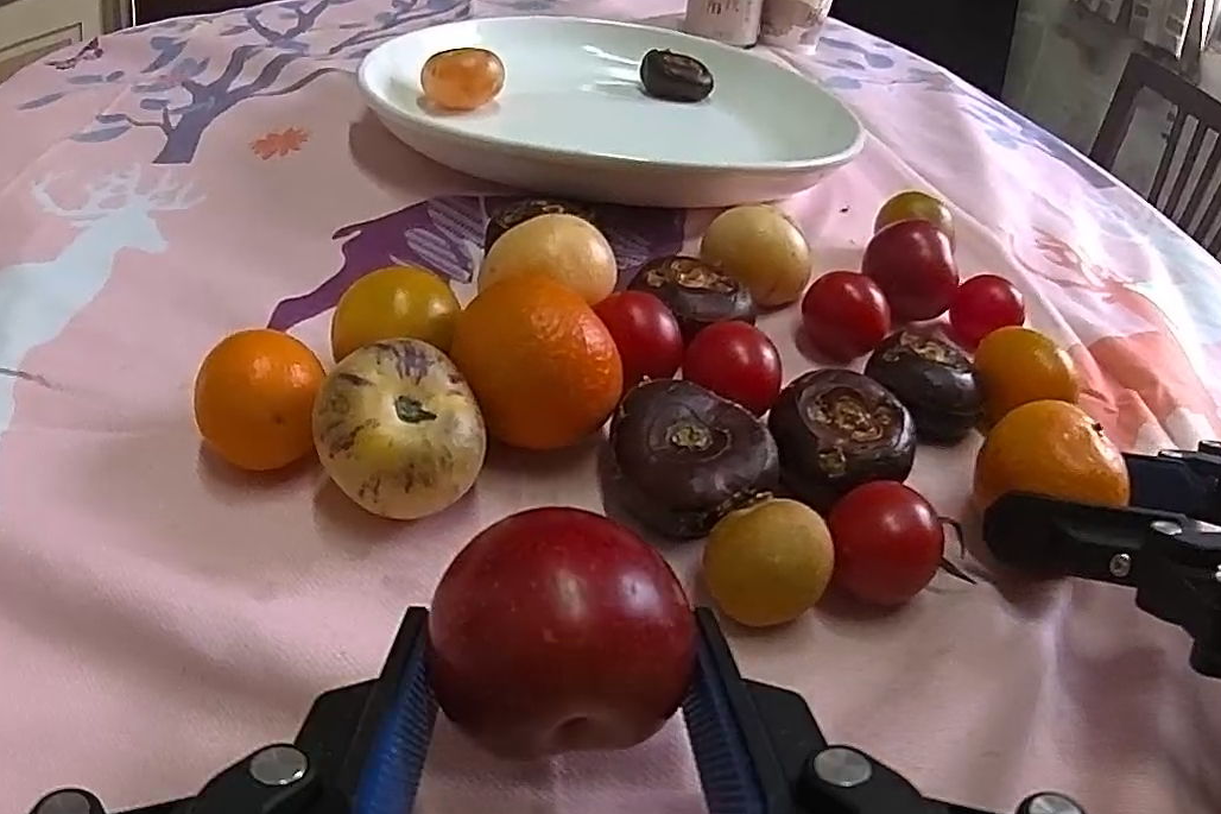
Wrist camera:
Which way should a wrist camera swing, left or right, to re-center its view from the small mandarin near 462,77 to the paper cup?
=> Right.
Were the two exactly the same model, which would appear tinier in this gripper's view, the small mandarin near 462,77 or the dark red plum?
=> The small mandarin.
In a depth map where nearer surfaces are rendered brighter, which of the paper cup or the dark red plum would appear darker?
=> The paper cup.
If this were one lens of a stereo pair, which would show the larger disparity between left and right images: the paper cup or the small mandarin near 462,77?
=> The small mandarin.
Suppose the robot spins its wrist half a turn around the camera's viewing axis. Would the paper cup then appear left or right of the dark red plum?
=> Left.
